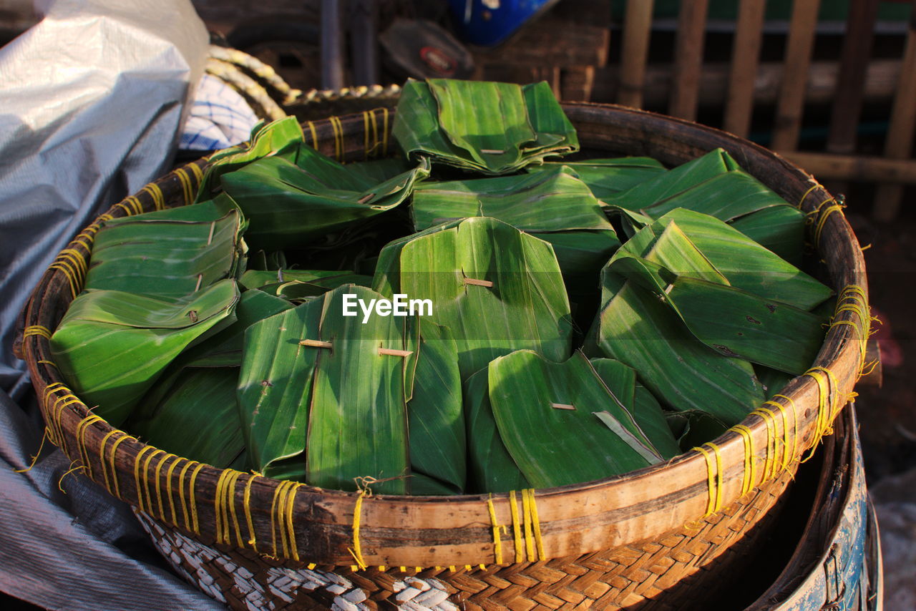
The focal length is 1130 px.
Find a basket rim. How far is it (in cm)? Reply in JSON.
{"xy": [477, 506], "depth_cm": 72.1}
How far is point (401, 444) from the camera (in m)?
0.795
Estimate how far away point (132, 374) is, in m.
0.845
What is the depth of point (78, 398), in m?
0.831
